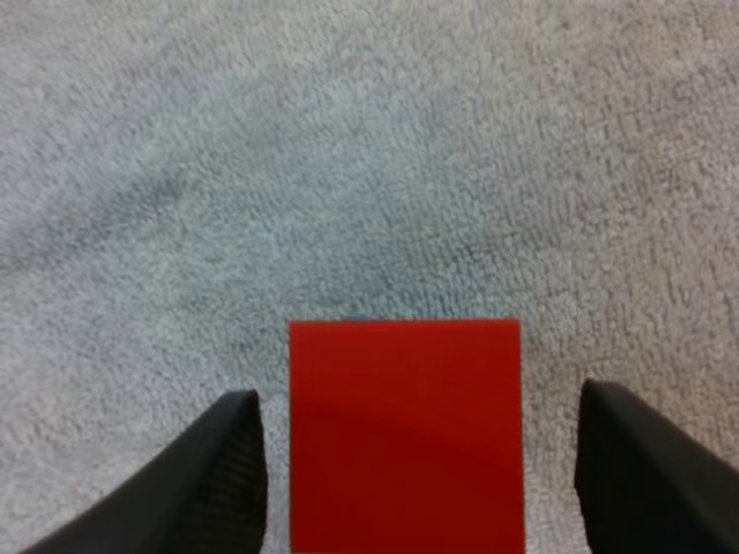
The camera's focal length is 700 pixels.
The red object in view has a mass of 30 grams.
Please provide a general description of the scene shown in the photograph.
A plain red block is seen against a greyish, textured surface that resembles towelling. Two dark gripper fingers enter from the lower part of the view, one on either side of the block.

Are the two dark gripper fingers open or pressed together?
The two gripper fingers are open, with a gap between them.

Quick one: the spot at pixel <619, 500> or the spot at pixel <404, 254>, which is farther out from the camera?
Checking the spot at pixel <404, 254> against the spot at pixel <619, 500>, the farther from the camera turns out to be the spot at pixel <404, 254>.

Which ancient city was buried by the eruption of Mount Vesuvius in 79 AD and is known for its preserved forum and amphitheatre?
Pompeii

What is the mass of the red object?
The red object has a mass of 30 grams.

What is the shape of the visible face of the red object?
Roughly square

